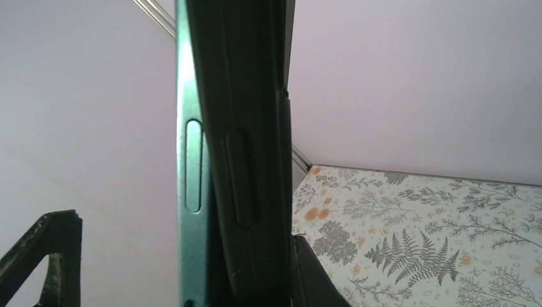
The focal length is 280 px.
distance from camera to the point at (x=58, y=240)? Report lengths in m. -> about 0.114 meters
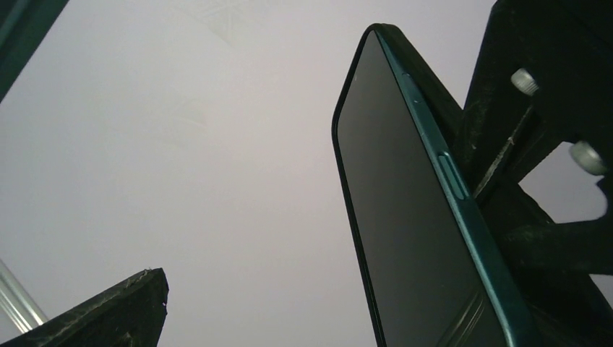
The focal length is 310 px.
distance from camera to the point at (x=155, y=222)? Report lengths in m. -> about 0.491 meters
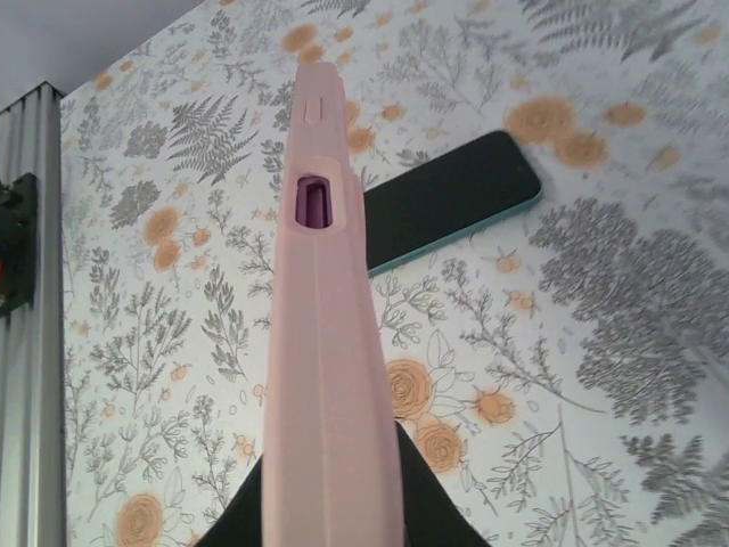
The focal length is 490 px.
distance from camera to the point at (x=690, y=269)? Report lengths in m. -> about 0.285 meters
